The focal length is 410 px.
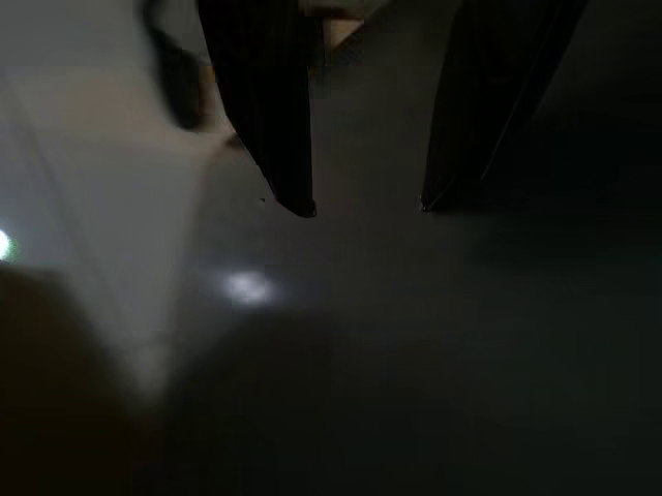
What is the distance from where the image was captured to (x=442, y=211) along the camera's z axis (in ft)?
0.326

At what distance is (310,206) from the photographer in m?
0.101
